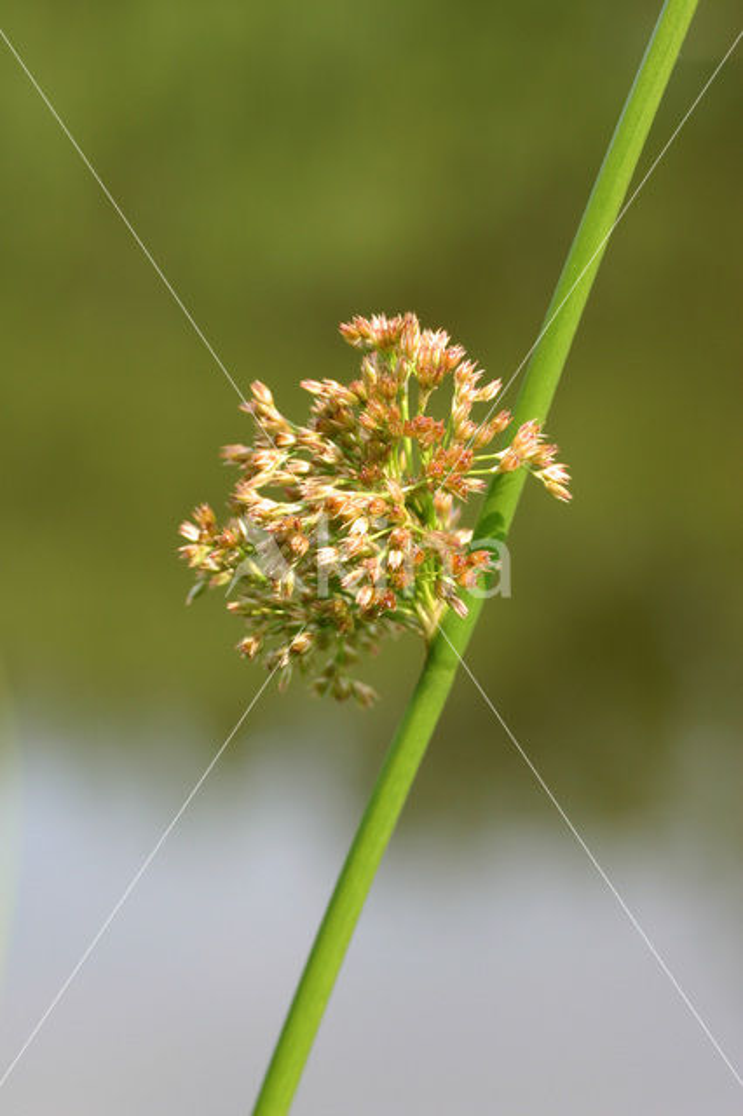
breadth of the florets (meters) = 0.026
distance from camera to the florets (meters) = 0.124
